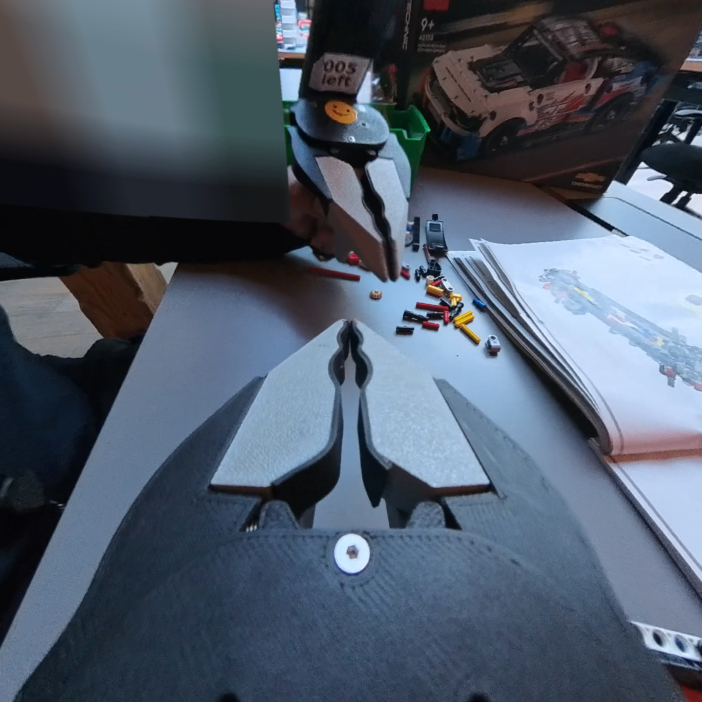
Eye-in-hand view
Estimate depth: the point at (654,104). It's about 17.1 in away.
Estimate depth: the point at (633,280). It's about 11.6 in away.
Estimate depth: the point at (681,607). It's about 5.5 in away.
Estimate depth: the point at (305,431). It's about 3.0 in away.
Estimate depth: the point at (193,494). It's about 2.5 in away.
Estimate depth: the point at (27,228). It's about 11.3 in away.
